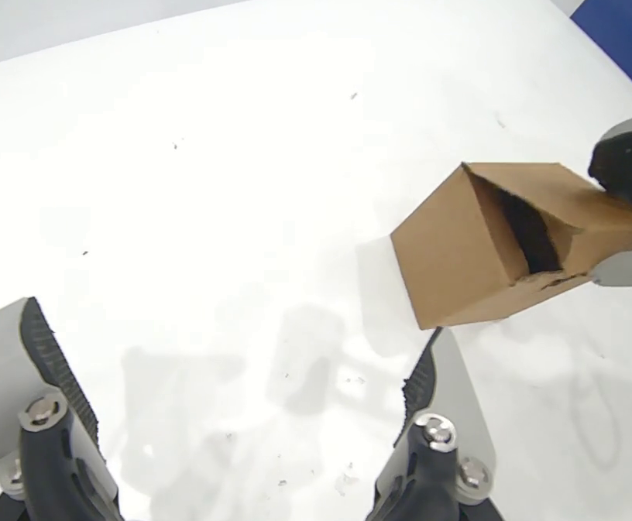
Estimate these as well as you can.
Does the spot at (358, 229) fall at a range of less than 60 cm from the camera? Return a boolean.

True

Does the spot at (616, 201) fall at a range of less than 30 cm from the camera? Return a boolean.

True

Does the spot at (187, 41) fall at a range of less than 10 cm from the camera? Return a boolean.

False

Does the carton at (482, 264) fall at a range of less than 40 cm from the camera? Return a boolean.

True

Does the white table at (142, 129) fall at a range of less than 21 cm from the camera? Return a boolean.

False

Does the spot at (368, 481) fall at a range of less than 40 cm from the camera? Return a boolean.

True

